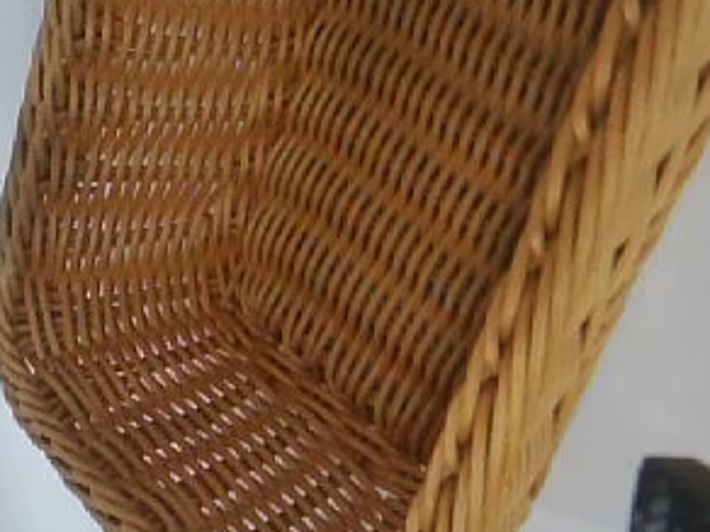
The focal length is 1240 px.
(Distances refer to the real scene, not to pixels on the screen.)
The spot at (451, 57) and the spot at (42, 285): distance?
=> 5.3 inches
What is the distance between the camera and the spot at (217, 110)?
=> 15.1 inches
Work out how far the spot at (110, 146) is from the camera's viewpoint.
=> 14.4 inches
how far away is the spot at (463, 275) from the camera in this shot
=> 13.6 inches
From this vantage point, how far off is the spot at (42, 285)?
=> 14.3 inches
